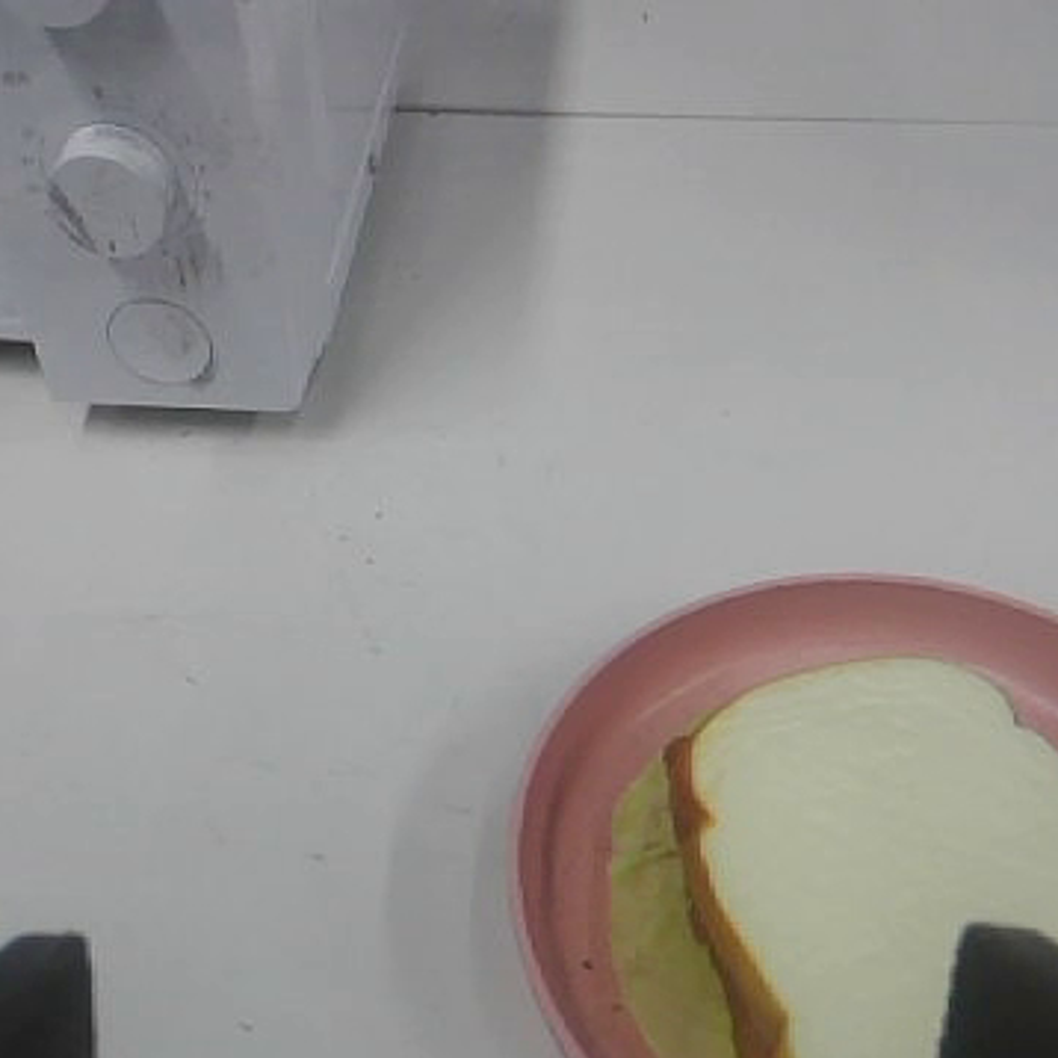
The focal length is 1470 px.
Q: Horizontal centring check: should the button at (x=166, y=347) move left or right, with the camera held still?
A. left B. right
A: B. right
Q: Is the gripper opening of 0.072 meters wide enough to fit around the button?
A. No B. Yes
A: B. Yes
